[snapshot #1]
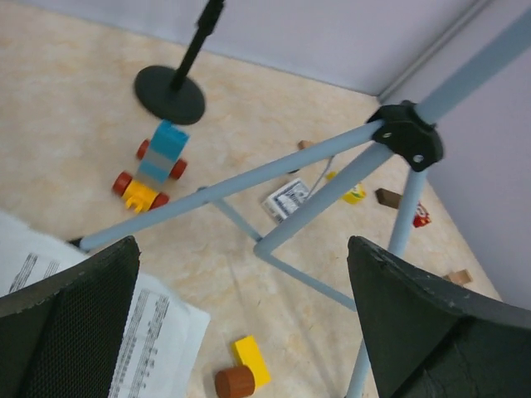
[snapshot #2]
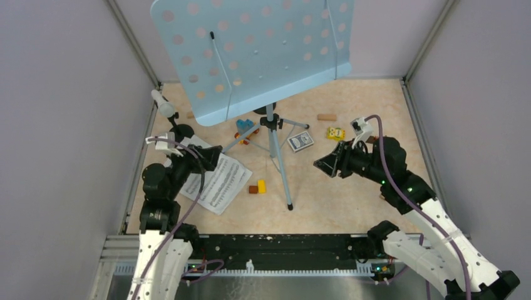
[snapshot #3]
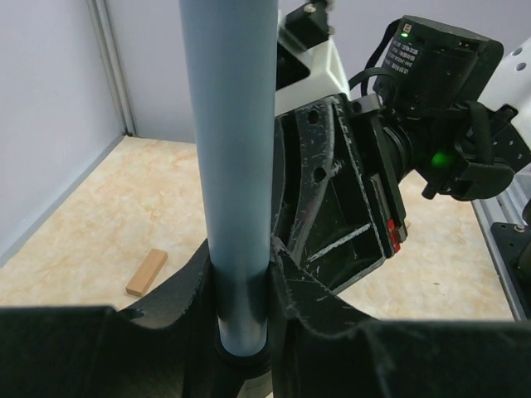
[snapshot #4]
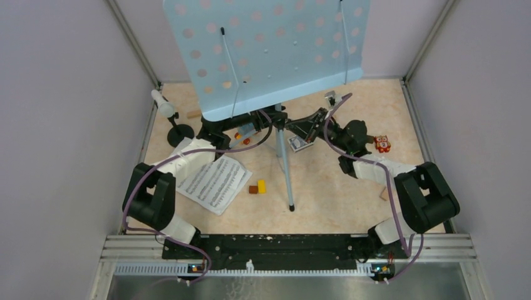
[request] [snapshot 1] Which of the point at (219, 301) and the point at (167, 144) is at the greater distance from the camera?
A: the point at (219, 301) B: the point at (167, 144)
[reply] A
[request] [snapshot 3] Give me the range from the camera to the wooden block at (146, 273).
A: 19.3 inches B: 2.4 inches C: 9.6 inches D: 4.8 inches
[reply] A
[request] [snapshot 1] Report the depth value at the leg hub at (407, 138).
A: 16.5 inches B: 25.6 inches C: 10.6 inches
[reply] C
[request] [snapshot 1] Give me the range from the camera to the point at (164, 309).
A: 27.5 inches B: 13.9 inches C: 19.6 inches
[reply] B
